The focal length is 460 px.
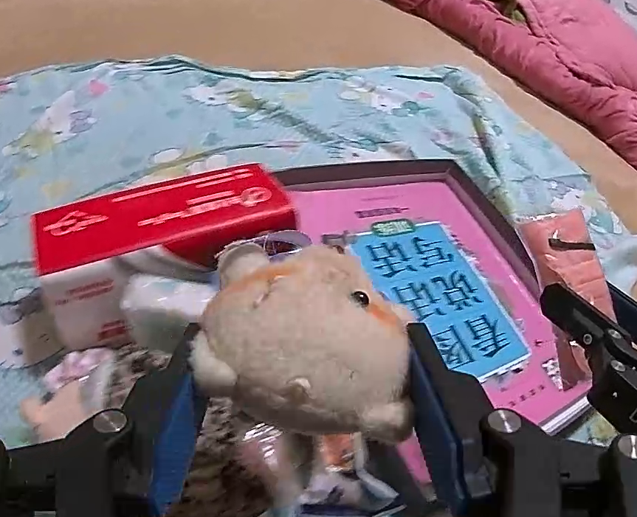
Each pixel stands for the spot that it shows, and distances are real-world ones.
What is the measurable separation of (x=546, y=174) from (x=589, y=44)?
528 millimetres

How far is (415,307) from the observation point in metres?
0.371

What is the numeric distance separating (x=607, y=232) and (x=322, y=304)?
559mm

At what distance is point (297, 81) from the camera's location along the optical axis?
60.8cm

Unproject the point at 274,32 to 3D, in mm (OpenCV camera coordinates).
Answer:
(-77, -391, 717)

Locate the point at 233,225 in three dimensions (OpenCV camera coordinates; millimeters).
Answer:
(-54, -21, 286)

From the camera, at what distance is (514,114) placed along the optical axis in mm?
652

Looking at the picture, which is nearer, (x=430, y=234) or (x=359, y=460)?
(x=359, y=460)

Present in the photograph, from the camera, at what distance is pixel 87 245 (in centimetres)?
25.2

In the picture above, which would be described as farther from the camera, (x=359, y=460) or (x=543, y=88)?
(x=543, y=88)

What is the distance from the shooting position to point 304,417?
99 millimetres

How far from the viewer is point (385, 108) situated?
0.610m

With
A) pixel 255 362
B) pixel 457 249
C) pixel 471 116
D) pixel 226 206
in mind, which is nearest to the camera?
pixel 255 362

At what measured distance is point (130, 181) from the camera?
1.361ft

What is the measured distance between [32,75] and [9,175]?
21.2 centimetres

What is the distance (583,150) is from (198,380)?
781mm

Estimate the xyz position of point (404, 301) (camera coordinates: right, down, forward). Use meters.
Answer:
(0.071, 0.036, 0.374)

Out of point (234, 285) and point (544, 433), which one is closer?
point (544, 433)

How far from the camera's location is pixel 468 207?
47.9 centimetres

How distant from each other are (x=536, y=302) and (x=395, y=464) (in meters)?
0.240

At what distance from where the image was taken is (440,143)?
572 mm

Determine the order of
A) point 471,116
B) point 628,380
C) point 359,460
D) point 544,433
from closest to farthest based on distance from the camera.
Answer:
1. point 544,433
2. point 628,380
3. point 359,460
4. point 471,116

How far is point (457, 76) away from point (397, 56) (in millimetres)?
123
